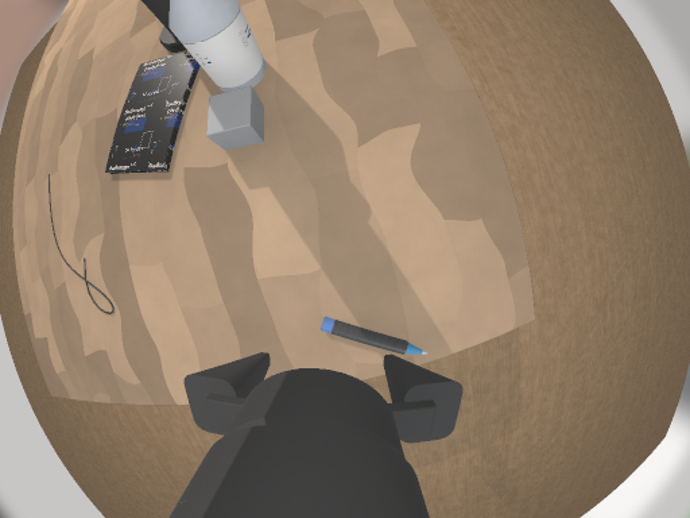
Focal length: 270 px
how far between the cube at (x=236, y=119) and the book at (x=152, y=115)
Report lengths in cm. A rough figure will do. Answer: 15 centimeters.
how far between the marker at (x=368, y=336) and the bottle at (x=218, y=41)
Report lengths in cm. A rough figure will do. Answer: 30 centimeters.
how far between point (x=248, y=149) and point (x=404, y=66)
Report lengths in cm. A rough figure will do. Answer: 20 centimeters.
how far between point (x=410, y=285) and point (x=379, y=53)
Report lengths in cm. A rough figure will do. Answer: 27 centimeters.
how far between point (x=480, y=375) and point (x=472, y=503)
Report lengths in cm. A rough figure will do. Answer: 127 centimeters.
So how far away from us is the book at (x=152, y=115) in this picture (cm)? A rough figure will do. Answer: 24 centimeters.
